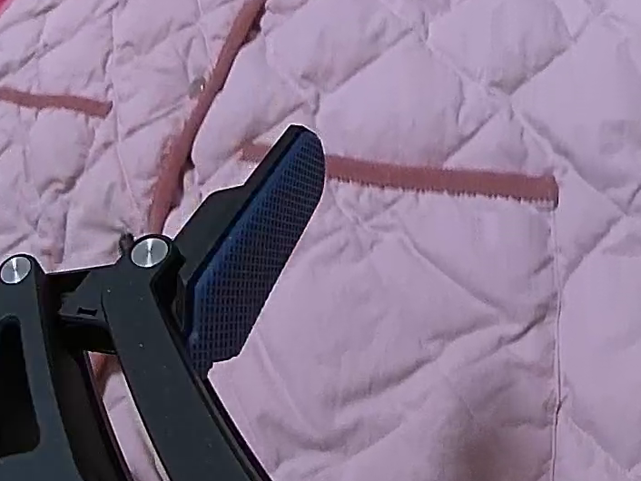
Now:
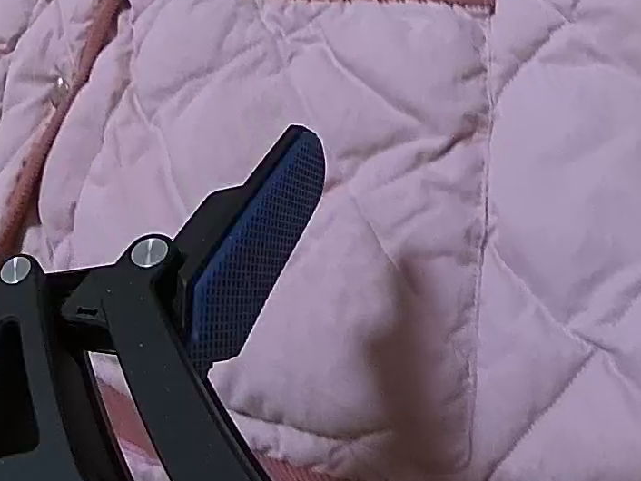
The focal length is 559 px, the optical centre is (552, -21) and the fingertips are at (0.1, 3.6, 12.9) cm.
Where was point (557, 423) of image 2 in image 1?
out of view
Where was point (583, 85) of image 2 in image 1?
[640, 275]
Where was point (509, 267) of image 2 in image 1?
[581, 428]
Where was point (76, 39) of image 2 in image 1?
[142, 196]
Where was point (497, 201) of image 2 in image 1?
[568, 374]
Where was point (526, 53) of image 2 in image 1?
[588, 244]
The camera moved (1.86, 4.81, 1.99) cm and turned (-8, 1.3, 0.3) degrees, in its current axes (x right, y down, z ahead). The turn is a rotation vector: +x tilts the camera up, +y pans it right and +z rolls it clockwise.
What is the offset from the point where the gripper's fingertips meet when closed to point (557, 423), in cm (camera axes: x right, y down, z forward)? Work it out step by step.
Match in image 1: out of view, so can't triangulate
Depth ≈ 11.0 cm
Right of the camera ≈ 0.1 cm
Down from the camera ≈ 11.5 cm
Offset = (right, down, depth) − fingertips = (0.1, 11.5, 11.0) − (0.1, 3.6, 12.9) = (0.0, 7.9, -1.9) cm
Is that point where the fingertips would close? no
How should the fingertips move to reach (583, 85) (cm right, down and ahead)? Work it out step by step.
Match in image 1: (640, 275)
Lens distortion: too large to triangulate
Depth ≈ 17.5 cm
Right of the camera = (x − centre x) × depth / focal length = (583 − 552) × 17.5 / 559 = 1.0 cm
Down from the camera = (y − centre y) × depth / focal length = (85 − (-21)) × 17.5 / 559 = 3.3 cm
Offset = (right, down, depth) − fingertips = (1.0, 3.3, 17.5) − (0.1, 3.6, 12.9) = (0.9, -0.3, 4.6) cm
Is that point where the fingertips would close? no
